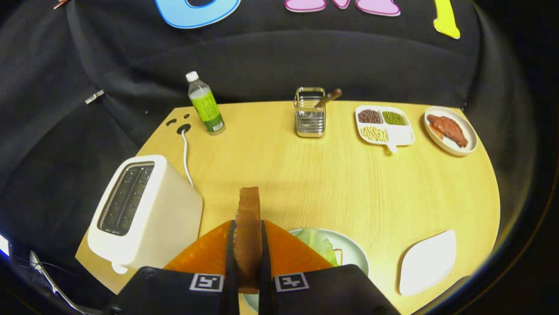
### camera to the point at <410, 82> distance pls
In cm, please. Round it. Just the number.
55

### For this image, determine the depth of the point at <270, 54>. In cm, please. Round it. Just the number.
55

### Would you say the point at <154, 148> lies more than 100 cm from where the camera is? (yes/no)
No.

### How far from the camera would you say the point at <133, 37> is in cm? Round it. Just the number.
46

